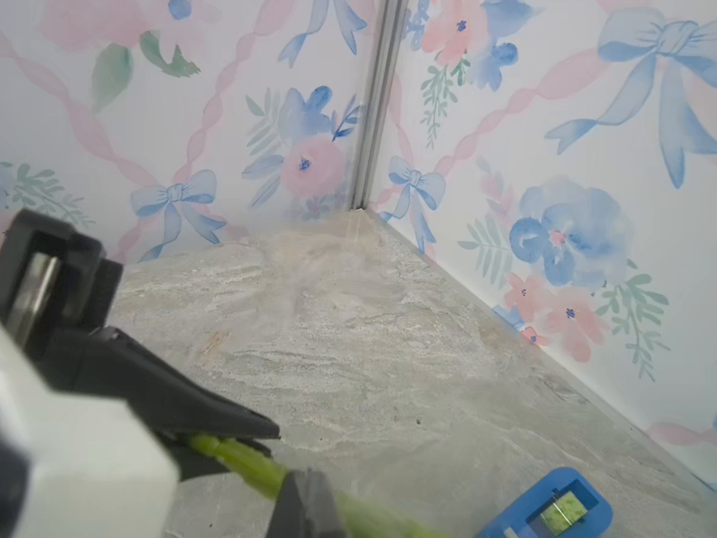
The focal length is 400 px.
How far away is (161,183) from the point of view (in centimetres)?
60.8

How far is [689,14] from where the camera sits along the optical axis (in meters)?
0.434

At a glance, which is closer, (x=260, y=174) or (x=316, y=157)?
(x=260, y=174)

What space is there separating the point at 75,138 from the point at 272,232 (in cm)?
32.6

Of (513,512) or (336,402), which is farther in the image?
(336,402)

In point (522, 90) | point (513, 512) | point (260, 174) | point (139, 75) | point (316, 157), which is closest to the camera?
point (513, 512)

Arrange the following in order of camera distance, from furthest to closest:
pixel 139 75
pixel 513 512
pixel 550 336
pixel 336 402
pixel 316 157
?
1. pixel 316 157
2. pixel 550 336
3. pixel 139 75
4. pixel 336 402
5. pixel 513 512

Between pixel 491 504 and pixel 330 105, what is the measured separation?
2.006 feet

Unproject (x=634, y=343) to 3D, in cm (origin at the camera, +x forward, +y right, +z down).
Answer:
(54.1, 33.7, 8.6)

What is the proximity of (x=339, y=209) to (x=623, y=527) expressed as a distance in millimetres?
639

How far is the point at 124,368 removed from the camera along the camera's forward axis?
0.110 metres

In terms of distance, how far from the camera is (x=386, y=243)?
75.9 cm

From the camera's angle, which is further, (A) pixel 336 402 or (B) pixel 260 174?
(B) pixel 260 174

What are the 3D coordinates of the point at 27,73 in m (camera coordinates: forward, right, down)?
(0.437, -0.398, -0.219)

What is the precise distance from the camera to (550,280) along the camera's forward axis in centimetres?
60.4

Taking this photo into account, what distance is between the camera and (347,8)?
0.654 metres

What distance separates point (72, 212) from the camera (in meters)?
0.548

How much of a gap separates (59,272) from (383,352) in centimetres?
47.0

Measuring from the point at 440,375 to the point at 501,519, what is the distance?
0.571ft

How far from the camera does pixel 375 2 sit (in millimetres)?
678

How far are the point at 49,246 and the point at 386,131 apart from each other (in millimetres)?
735

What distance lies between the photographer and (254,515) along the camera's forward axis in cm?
36.8

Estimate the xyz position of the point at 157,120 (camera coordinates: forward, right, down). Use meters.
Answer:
(0.557, -0.296, -0.203)
